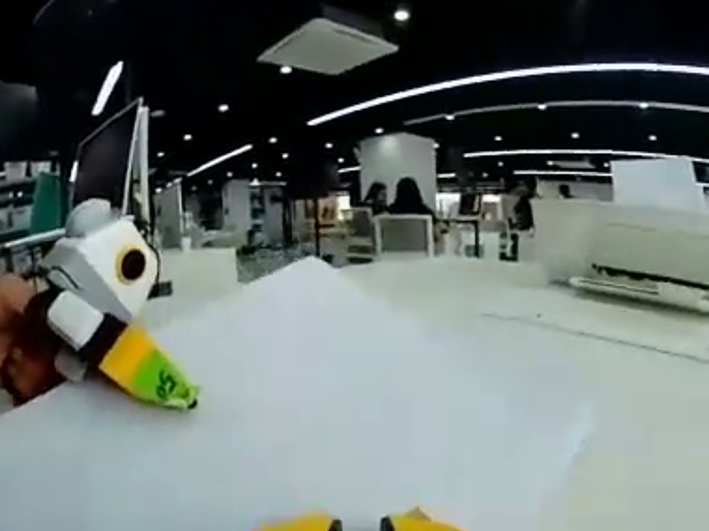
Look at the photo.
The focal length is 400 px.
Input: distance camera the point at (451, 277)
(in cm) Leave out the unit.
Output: 73.8
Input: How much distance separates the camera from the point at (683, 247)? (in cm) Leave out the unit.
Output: 47.1
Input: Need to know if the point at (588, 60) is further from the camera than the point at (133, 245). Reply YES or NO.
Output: YES.
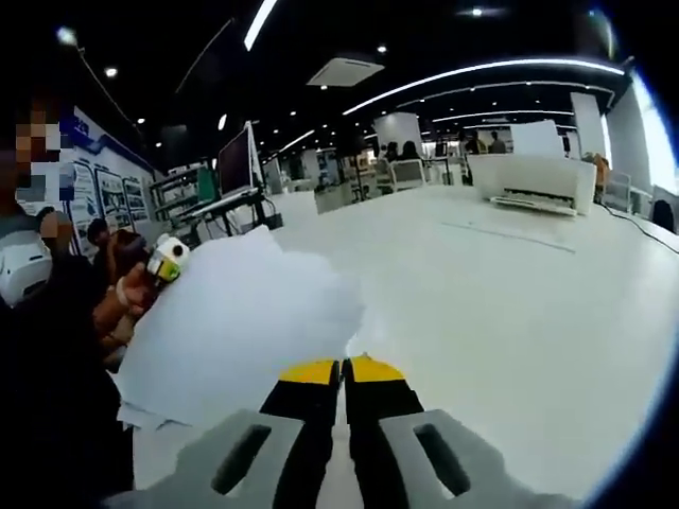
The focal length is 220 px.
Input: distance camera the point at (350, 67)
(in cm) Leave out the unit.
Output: 240.8
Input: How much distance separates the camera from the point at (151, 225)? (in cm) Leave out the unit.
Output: 297.4
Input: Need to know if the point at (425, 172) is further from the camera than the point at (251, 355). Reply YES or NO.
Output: YES.
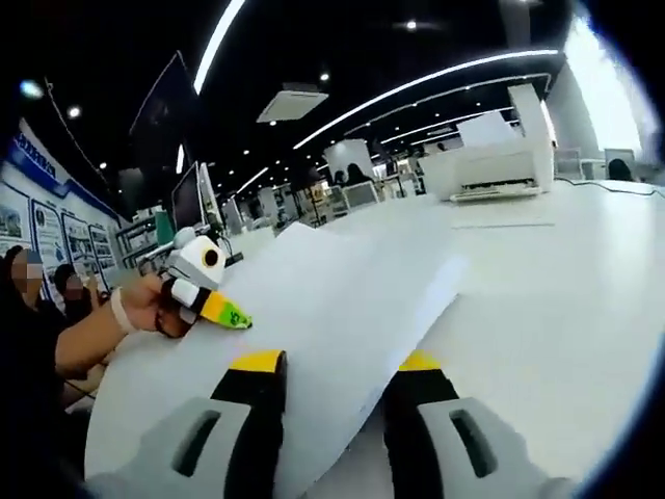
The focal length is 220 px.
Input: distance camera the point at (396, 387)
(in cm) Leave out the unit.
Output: 7.2
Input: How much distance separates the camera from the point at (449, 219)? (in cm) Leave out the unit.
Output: 40.7
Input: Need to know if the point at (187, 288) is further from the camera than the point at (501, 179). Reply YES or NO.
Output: NO.
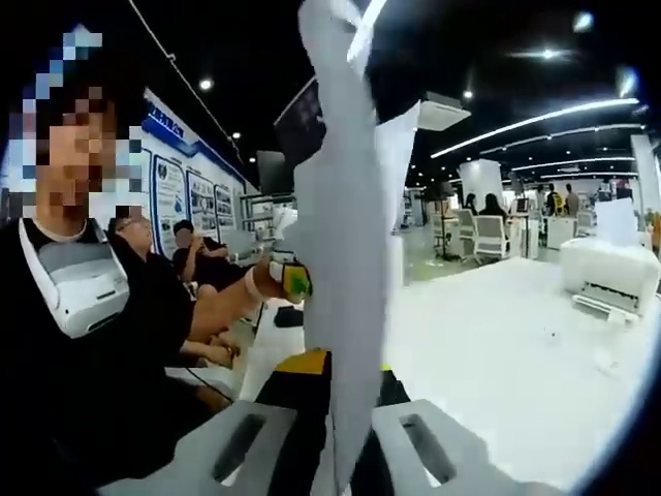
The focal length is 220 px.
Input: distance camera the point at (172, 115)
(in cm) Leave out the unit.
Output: 167.5
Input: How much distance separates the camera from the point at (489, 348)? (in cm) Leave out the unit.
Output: 30.1
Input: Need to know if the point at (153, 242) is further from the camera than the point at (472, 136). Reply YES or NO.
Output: NO.
